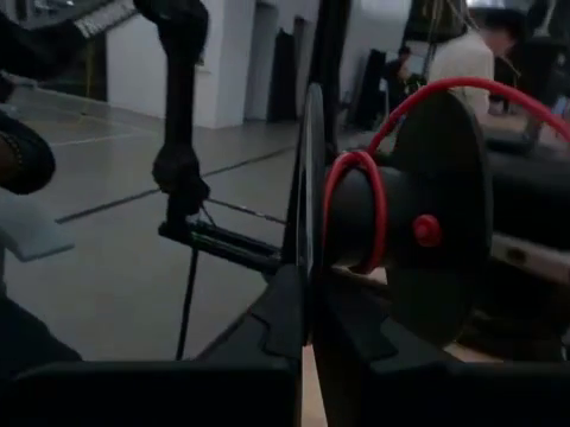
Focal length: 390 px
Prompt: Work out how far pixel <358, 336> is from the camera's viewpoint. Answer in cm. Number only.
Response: 6.6

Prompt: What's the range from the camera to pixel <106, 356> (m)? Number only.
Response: 1.482

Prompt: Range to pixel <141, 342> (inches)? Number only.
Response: 62.1

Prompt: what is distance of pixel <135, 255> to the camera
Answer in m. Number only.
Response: 2.191

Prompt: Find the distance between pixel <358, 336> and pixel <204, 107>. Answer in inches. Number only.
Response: 223.9

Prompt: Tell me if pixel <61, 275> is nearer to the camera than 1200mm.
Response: no

